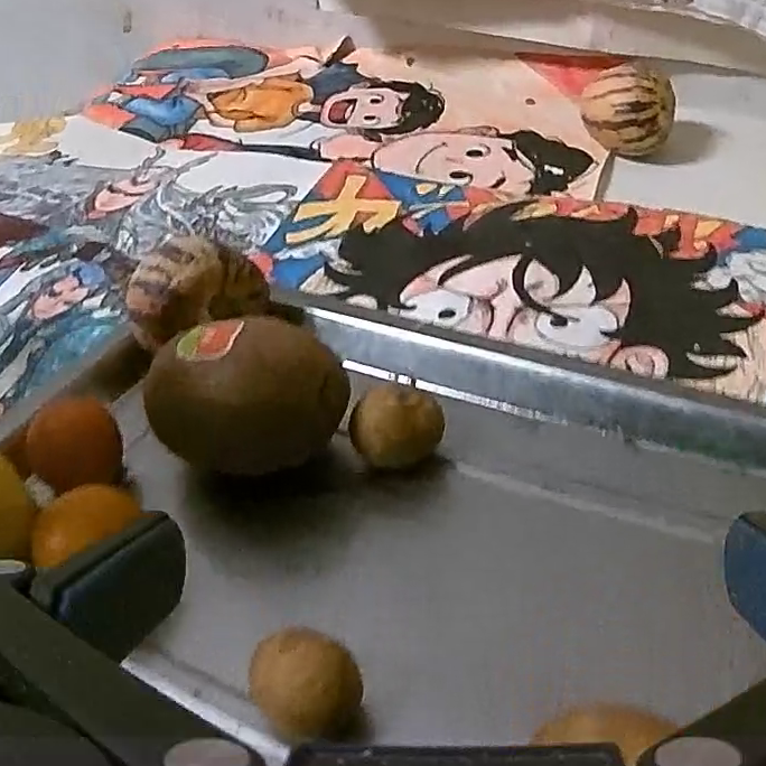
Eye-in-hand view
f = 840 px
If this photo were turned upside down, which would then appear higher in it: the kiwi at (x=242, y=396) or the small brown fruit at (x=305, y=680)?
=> the small brown fruit
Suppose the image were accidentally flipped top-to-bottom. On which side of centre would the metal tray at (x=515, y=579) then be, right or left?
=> right
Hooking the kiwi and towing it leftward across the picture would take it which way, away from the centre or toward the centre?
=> away from the centre
